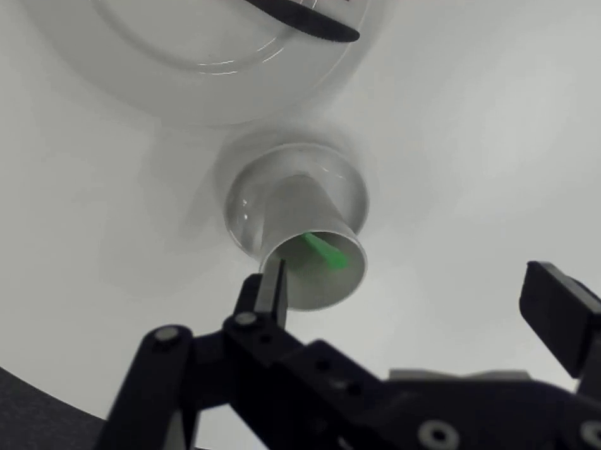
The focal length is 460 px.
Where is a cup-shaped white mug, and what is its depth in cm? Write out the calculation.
Location: (302, 212)
Opposite edges: (268, 194), (341, 300)
Size in the image = √((341 − 268)² + (300 − 194)²) = 129 px
Actual size ≈ 11.7 cm
Depth = focal length × actual size / size in the image = 460 × 11.7 / 129 = 41.7 cm
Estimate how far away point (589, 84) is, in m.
0.451
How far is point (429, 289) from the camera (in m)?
0.562
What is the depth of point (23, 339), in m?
0.498
